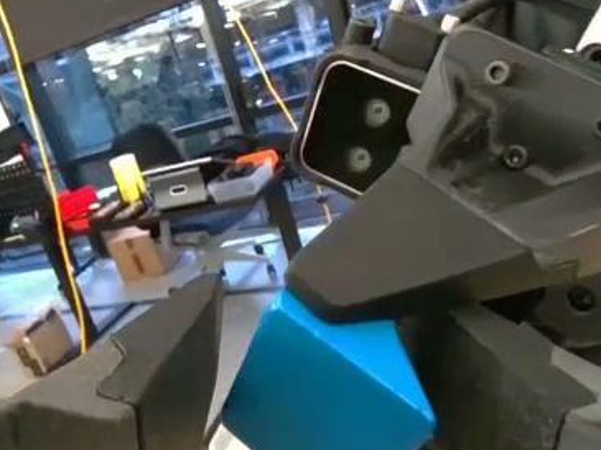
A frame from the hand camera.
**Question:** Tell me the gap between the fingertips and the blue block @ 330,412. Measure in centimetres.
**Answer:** 2.7 centimetres

